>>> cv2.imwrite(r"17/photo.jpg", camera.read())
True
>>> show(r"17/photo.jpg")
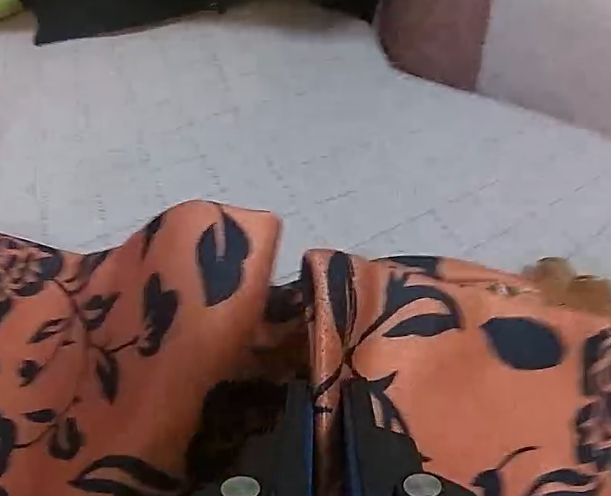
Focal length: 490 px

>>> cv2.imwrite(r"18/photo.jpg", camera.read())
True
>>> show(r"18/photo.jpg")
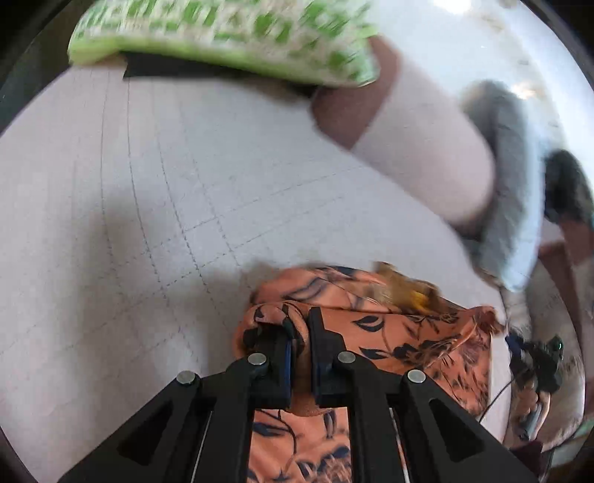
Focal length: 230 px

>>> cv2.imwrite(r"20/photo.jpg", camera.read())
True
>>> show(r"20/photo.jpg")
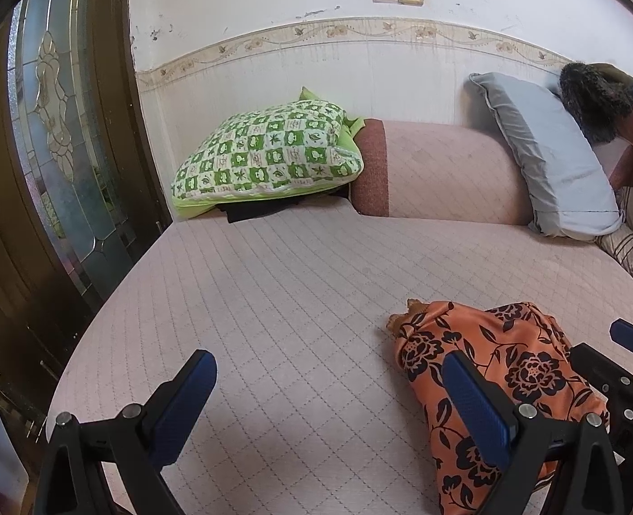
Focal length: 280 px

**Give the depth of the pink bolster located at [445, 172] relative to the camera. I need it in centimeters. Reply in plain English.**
The camera is 65.2 cm from the pink bolster located at [445, 172].

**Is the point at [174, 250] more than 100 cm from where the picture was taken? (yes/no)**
no

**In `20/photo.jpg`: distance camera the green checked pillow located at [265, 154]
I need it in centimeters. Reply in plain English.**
The camera is 59.8 cm from the green checked pillow located at [265, 154].

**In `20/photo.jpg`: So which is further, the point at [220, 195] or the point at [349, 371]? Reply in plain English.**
The point at [220, 195] is further.

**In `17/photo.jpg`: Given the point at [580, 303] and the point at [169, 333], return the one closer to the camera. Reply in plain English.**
the point at [169, 333]

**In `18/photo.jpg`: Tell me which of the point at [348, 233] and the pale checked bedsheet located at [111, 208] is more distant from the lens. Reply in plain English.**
the point at [348, 233]

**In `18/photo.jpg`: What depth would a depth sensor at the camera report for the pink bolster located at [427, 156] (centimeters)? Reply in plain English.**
It's roughly 38.6 cm from the lens.

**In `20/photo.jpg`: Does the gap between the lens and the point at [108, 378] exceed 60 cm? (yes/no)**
no

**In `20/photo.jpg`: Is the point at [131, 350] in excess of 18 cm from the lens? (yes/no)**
yes

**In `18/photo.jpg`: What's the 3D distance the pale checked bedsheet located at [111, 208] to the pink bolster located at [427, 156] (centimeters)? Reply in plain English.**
Around 52.4 cm, point to point.

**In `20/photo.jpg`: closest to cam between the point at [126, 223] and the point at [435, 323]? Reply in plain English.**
Closer: the point at [435, 323]

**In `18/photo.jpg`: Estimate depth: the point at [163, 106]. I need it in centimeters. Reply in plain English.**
It's roughly 21.0 cm from the lens.

